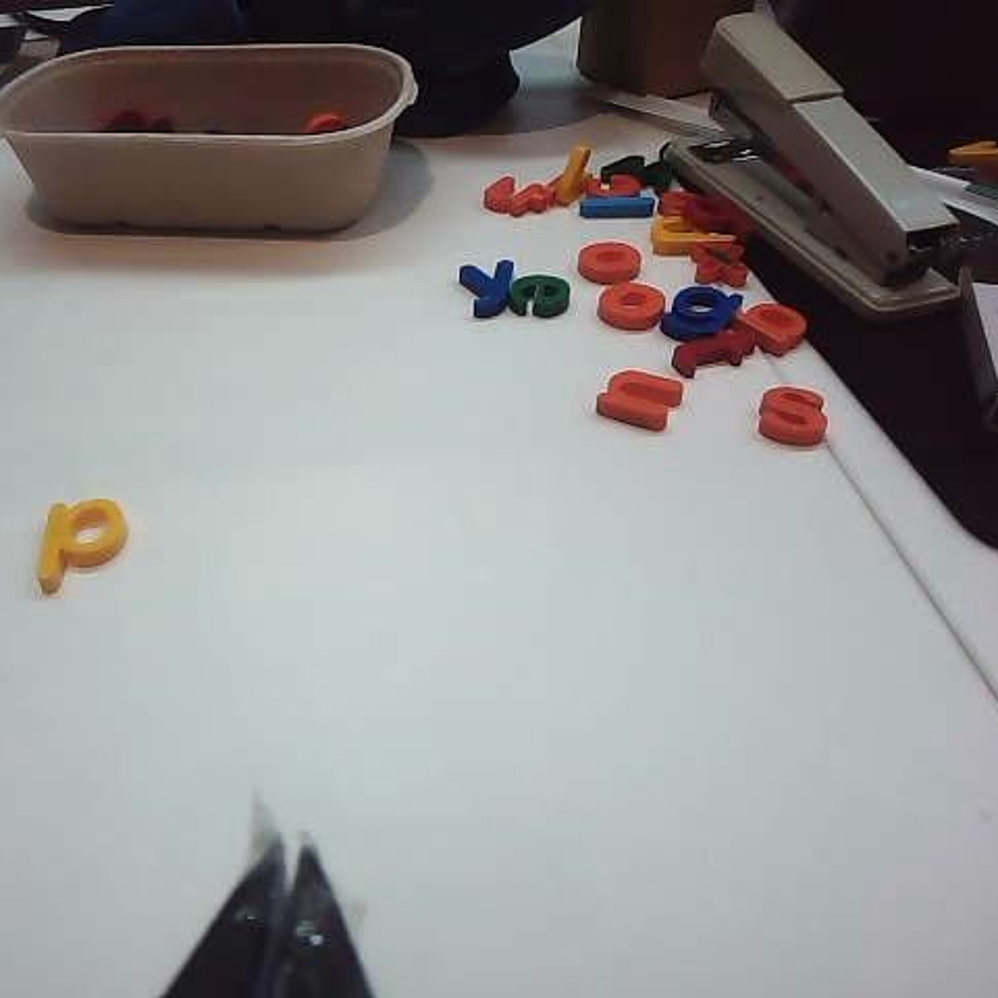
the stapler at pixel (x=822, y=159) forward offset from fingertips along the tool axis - 31.0 cm
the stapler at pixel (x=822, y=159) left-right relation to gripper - right
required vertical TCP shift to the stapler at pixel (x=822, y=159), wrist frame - up 0.3 cm
